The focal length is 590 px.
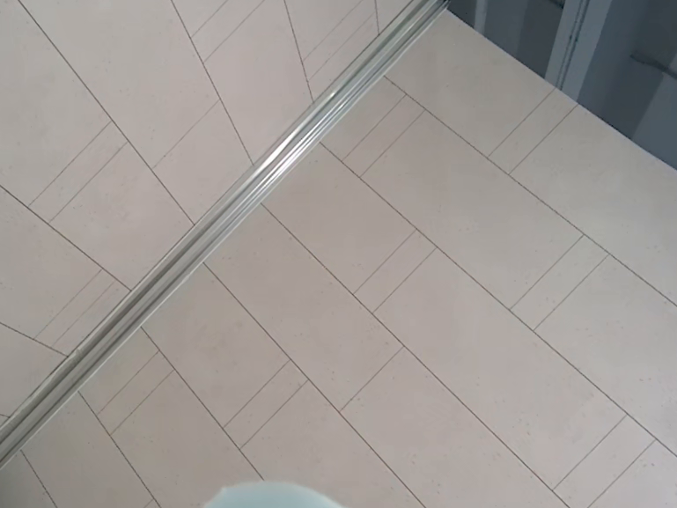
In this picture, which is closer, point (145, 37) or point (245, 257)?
point (145, 37)

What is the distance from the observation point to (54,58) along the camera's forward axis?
57.0cm

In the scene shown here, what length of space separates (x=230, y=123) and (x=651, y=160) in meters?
0.542

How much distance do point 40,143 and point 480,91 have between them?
1.965ft

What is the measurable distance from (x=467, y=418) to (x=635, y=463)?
7.31 inches

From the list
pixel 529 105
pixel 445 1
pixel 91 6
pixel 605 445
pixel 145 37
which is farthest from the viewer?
pixel 445 1

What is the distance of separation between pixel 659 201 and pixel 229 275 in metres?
0.564

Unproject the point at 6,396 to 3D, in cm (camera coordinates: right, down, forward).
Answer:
(-47.4, 18.8, 76.2)

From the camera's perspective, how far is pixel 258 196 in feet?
2.903

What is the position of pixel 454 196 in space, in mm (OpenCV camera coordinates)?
(149, -66, 856)

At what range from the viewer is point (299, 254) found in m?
0.854

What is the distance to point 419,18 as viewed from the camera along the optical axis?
0.945 m

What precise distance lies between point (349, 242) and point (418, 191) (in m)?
0.116

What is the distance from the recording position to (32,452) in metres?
0.795

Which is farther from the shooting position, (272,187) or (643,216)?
(272,187)

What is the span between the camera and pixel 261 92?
2.678ft

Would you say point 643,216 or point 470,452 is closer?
point 470,452

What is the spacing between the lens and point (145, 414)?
79.6 cm

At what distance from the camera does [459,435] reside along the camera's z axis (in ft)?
2.424

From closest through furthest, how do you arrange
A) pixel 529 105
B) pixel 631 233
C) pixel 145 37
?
pixel 145 37 < pixel 631 233 < pixel 529 105

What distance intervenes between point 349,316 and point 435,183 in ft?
0.697

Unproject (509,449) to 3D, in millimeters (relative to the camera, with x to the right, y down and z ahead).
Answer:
(201, 226, 727)

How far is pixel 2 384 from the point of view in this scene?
0.747 meters
